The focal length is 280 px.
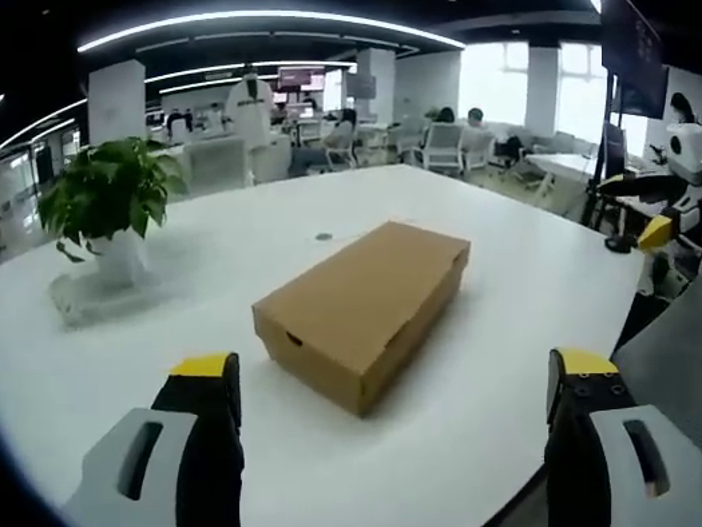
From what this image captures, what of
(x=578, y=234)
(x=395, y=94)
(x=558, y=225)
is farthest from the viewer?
(x=395, y=94)

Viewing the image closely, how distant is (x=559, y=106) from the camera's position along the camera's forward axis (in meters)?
3.42

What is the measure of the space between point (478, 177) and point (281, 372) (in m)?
4.52

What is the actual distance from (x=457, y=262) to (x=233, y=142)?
68.01 inches

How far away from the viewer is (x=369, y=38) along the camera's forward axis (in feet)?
15.71

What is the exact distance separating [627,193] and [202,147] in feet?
6.57

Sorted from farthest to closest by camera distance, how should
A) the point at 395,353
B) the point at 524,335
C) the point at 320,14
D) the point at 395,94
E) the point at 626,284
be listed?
the point at 395,94, the point at 320,14, the point at 626,284, the point at 524,335, the point at 395,353

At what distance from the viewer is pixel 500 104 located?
14.338 feet

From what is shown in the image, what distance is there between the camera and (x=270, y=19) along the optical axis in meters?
3.41

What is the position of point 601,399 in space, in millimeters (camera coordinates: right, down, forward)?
(79, 49, 58)

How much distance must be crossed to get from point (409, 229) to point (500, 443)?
1.157 ft

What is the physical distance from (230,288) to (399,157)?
3.83 metres

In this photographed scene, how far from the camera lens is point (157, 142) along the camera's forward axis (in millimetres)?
472

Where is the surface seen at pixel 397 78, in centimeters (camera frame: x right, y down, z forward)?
(110.1, -482.1, 621.2)

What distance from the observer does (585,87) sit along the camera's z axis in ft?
9.32

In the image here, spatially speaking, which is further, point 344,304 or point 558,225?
point 558,225

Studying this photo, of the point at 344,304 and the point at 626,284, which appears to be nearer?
the point at 344,304

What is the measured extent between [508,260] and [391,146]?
4021mm

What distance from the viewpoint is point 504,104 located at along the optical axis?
4304 mm

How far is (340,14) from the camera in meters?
3.27

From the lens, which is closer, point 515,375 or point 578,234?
point 515,375

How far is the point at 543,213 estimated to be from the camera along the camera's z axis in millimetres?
761

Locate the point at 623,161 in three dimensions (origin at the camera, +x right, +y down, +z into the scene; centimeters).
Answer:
(103.4, -36.5, 64.8)
